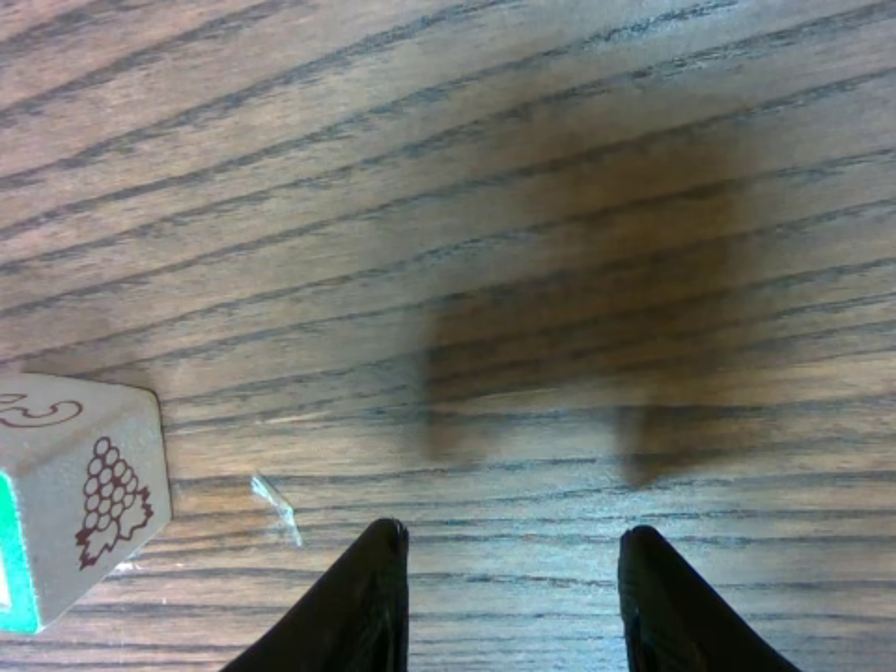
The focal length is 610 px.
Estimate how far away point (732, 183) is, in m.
0.091
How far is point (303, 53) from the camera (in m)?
0.093
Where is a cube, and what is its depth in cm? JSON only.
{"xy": [55, 473], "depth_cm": 9.4}
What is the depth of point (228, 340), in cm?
10.9
